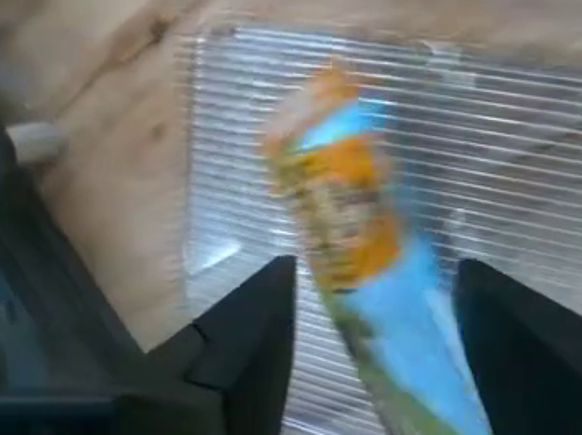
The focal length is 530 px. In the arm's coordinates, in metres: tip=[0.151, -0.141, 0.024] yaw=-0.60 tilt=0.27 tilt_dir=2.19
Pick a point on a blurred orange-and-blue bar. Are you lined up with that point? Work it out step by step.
Blurred orange-and-blue bar: at (349, 222)
Where the gripper would land: (407, 230)
Offset right in the picture ≈ -0.010 m
Offset up in the picture ≈ 0.010 m
Picture right, in the arm's axes = (cos(yaw), sin(yaw)) = (cos(-0.60), sin(-0.60)) = (0.825, -0.565)
Picture up, in the arm's axes = (-sin(yaw), cos(yaw)) = (0.565, 0.825)
Move = offset right × picture right + offset up × picture up = -0.010 × (0.825, -0.565) + 0.010 × (0.565, 0.825) = (-0.003, 0.014) m
Goal = tip + move = (0.151, -0.141) + (-0.003, 0.014) = (0.148, -0.127) m
Distance to move = √((-0.003)² + 0.014²) = 0.014 m
Lined up (within 0.02 m)? 0.014 < 0.02, so yes
